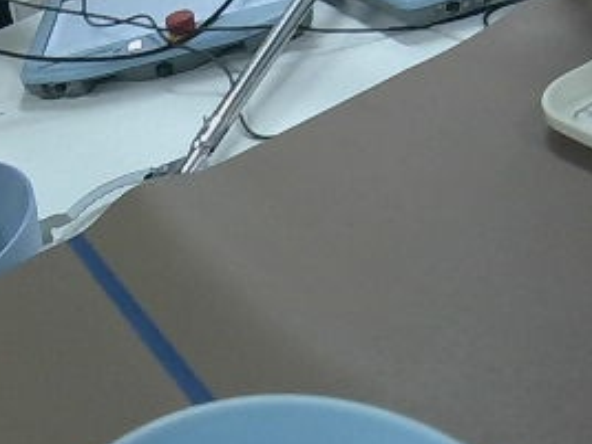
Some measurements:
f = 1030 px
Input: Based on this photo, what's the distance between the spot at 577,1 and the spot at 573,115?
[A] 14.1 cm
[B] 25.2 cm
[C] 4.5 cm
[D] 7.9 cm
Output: [A] 14.1 cm
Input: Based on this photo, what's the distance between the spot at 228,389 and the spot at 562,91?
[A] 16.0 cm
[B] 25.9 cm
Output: [B] 25.9 cm
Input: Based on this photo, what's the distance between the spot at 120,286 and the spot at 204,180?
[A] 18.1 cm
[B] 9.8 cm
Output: [B] 9.8 cm
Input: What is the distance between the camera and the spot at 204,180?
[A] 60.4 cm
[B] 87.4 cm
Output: [A] 60.4 cm
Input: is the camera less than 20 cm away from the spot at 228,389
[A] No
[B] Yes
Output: [A] No
